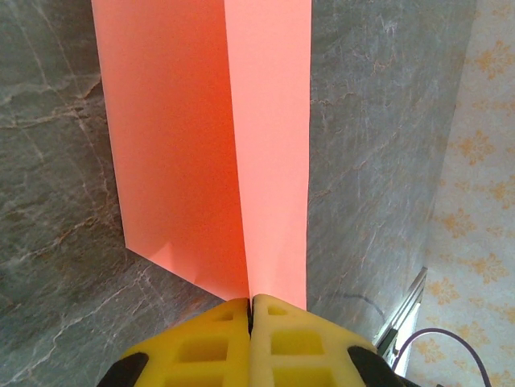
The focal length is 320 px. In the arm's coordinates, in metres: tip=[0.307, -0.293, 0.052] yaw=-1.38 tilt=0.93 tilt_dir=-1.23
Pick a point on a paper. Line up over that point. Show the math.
Paper: pixel (212, 185)
Where the gripper would land: (174, 269)
Offset right in the image ~ -0.006 m, ignoring height (the point only appears right of the landing spot because of the viewpoint)
Offset up in the image ~ 0.040 m
Image right, in the arm's axes = (cos(yaw), sin(yaw)) = (cos(-1.38), sin(-1.38)) = (0.190, -0.982)
Image up, in the arm's axes = (-sin(yaw), cos(yaw)) = (0.982, 0.190)
Move = offset right * image right + offset up * image up = -0.006 * (0.190, -0.982) + 0.040 * (0.982, 0.190) = (0.038, 0.013) m
Target = tip + move = (0.307, -0.293) + (0.038, 0.013) = (0.345, -0.280) m
Length of the move = sqrt(0.038**2 + 0.013**2) = 0.040 m
Lined up before the move (within 0.02 m)? 0.040 >= 0.02, so no
